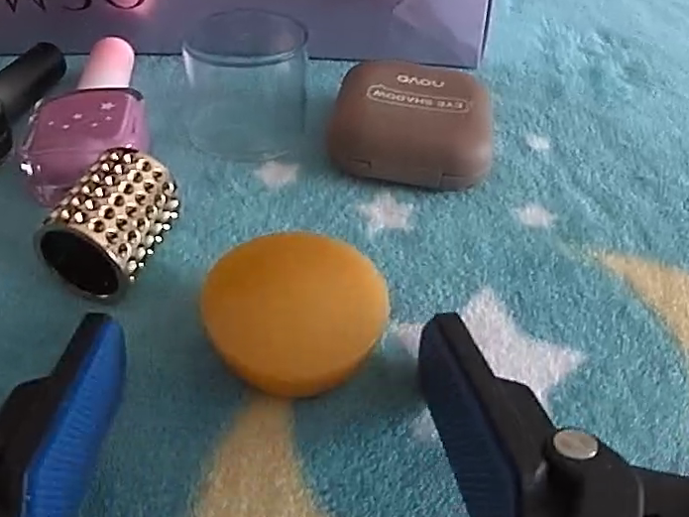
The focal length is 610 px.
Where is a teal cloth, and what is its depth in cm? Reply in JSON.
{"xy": [655, 128], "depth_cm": 19.0}
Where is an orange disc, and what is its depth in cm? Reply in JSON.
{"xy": [292, 307], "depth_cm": 11.3}
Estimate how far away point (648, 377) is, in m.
0.112
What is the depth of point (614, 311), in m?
0.128
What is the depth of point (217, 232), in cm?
15.5
